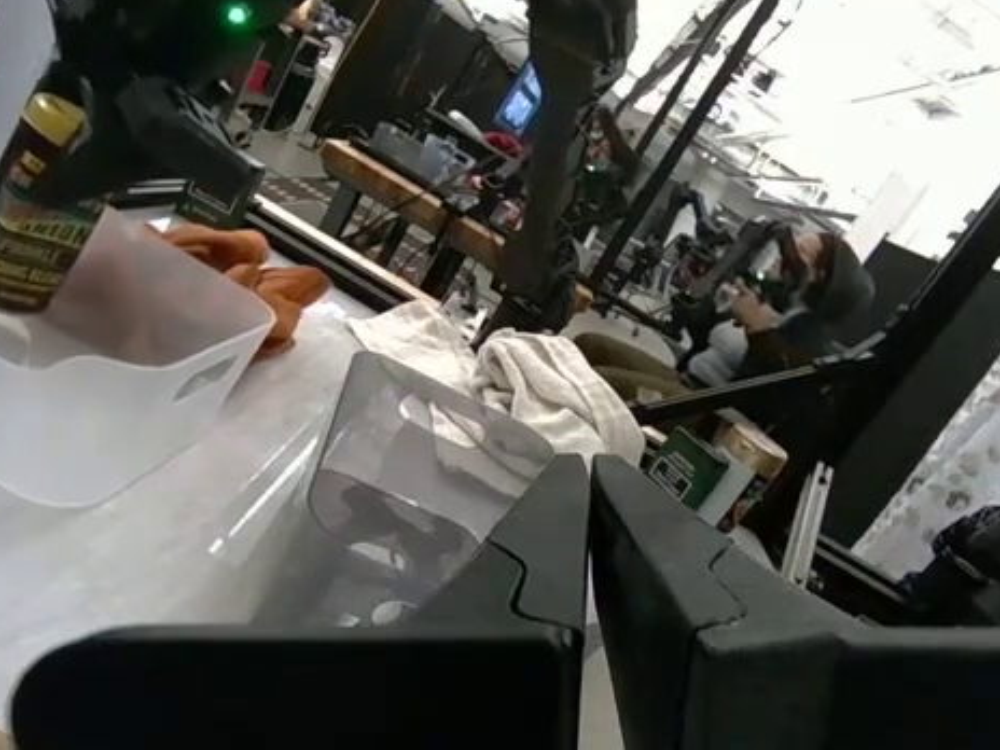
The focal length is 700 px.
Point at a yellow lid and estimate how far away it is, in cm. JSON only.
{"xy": [57, 115], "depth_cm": 33.0}
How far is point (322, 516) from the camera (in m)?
0.398
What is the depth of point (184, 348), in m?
0.405
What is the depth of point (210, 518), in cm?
34.6
